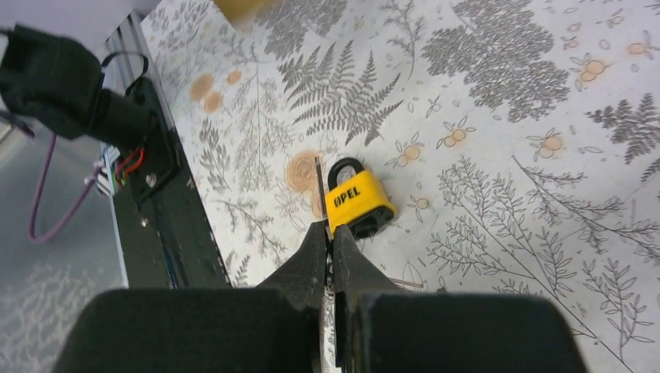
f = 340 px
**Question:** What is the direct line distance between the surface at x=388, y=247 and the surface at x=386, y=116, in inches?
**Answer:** Approx. 4.4in

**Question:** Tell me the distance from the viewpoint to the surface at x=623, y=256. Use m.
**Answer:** Approx. 0.187m

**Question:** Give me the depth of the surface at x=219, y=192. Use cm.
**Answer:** Approx. 34.8cm

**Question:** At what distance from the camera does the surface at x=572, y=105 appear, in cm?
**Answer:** Approx. 22.3cm

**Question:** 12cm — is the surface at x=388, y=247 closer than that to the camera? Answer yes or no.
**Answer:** No

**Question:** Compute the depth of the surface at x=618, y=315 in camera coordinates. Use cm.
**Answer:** Approx. 18.0cm

